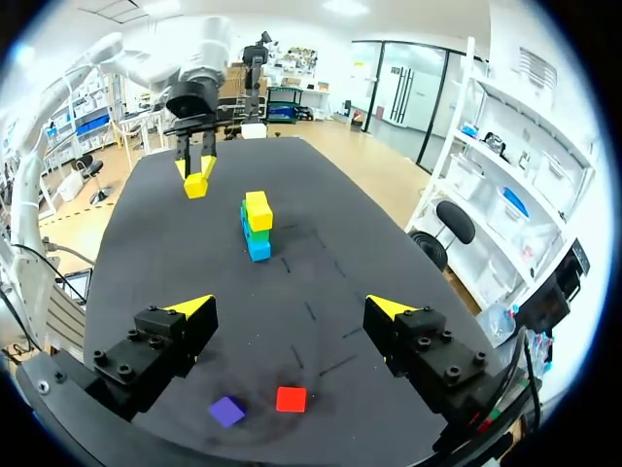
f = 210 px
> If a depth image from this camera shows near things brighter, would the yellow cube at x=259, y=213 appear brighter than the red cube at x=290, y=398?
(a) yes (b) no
b
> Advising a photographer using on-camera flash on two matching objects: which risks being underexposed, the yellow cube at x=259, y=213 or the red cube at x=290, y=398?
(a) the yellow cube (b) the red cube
a
